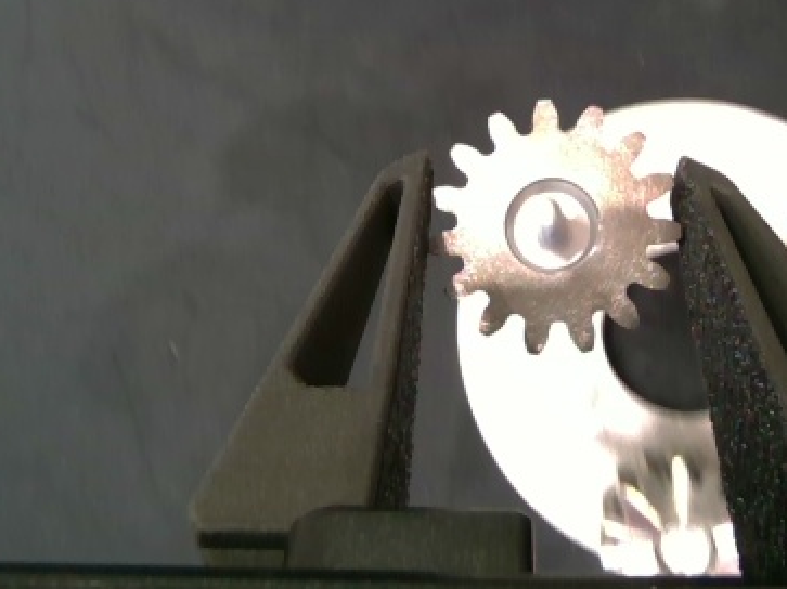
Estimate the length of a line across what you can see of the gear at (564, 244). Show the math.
Actual span ≈ 4.0 cm
Opposite edges: (535, 106), (586, 350)
Span in pixels = √((586 − 535)² + (350 − 106)²) = 249 px
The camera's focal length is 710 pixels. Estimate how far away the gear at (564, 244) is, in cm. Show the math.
Distance = focal length × actual span ÷ span in pixels = 710 × 4.0 ÷ 249 = 11.4 cm
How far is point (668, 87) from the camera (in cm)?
22.2
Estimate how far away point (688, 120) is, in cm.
21.3
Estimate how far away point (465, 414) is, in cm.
21.4
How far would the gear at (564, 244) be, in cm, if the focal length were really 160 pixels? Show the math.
Distance = focal length × actual span ÷ span in pixels = 160 × 4.0 ÷ 249 = 2.6 cm
